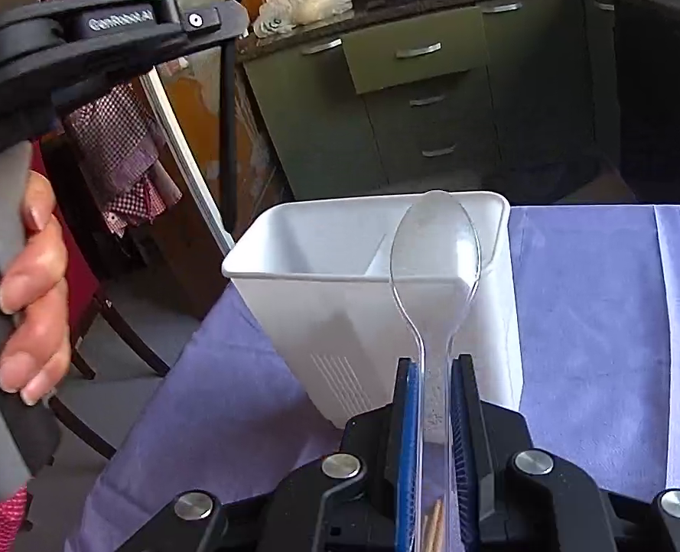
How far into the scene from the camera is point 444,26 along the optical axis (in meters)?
1.352

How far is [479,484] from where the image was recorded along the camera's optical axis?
7.5 centimetres

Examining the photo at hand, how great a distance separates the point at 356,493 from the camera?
79 mm

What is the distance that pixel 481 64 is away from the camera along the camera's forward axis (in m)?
1.406

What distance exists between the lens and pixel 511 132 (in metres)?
1.663

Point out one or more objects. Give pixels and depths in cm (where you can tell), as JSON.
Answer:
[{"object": "white caddy", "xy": [369, 285], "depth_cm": 20.0}, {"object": "clear plastic spoon", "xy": [435, 245]}]

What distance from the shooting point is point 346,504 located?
77mm

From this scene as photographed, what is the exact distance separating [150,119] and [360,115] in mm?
801

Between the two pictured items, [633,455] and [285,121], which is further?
[285,121]

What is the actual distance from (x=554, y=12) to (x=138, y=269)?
2.203 m

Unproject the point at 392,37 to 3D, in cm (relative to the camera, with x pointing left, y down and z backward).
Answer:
(-14.8, -78.1, -139.9)

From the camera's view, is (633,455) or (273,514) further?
(633,455)

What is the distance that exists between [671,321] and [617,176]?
1562 millimetres

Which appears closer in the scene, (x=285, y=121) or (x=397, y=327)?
(x=397, y=327)

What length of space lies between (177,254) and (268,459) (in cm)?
130.4

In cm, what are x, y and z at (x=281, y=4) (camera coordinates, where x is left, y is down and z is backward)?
(28.0, -107.8, -167.1)

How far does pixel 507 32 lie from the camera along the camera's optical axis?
1.402 m

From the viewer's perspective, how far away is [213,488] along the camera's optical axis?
0.325 m
